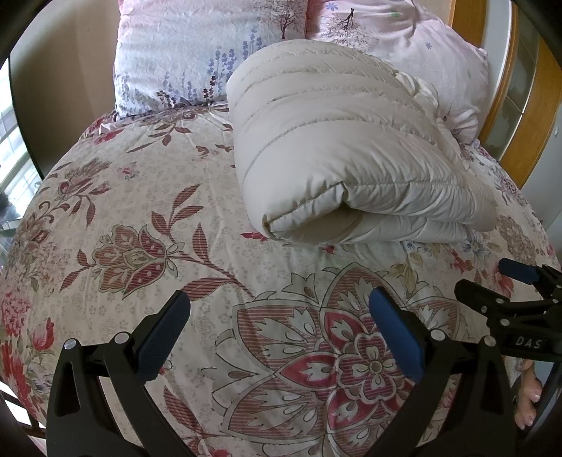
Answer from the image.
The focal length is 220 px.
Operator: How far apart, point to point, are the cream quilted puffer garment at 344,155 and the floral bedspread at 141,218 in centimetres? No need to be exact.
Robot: 18 cm
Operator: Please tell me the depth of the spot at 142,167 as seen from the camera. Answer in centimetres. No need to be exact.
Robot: 22 cm
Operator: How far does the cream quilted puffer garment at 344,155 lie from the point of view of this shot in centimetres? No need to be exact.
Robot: 10 cm
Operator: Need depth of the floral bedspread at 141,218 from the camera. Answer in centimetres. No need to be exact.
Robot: 17 cm
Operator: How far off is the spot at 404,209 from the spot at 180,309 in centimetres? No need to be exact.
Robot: 13 cm
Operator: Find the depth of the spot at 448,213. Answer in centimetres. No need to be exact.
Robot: 12 cm
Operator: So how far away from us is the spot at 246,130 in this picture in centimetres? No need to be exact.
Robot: 14 cm
